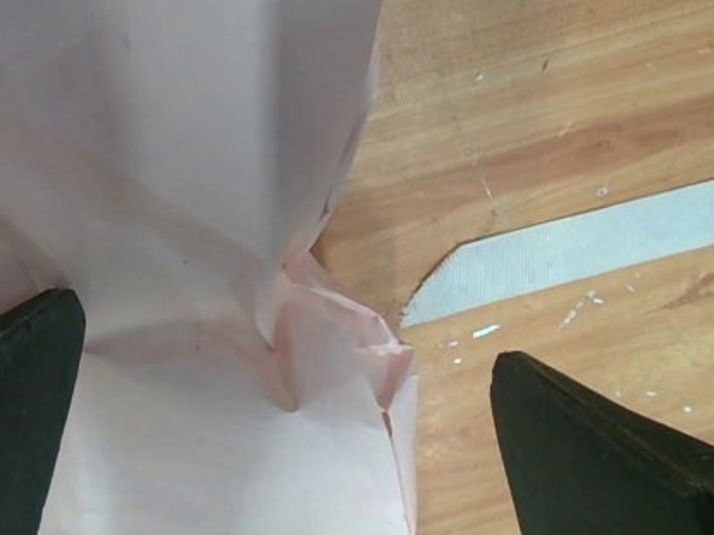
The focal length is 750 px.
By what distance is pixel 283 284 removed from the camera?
0.19 meters

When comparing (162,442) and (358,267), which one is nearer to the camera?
(162,442)

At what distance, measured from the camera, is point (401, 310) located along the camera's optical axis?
22.5 centimetres

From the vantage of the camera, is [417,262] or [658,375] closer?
[417,262]

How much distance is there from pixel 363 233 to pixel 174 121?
0.06 meters

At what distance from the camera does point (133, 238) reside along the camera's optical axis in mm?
170

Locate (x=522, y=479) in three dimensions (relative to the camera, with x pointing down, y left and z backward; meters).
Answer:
(0.037, -0.028, -0.133)

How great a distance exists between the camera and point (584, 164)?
21.5cm

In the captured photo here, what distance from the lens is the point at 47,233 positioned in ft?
0.54

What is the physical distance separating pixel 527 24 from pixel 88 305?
12.7cm

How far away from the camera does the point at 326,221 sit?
199mm

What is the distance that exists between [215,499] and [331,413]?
0.04m

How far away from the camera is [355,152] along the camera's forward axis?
0.621 feet

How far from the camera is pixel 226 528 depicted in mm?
207

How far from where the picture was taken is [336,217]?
201mm

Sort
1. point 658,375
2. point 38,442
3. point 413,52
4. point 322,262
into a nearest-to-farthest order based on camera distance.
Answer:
1. point 38,442
2. point 413,52
3. point 322,262
4. point 658,375

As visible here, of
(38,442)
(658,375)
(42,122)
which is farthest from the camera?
(658,375)

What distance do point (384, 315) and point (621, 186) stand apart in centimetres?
7.8

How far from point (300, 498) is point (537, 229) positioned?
0.10 m

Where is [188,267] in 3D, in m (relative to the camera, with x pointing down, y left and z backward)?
(0.000, 0.041, -0.177)

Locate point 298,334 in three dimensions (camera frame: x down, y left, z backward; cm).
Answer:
(1.8, 1.6, -19.5)

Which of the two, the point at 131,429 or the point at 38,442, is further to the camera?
the point at 131,429

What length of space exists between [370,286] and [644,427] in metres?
0.12
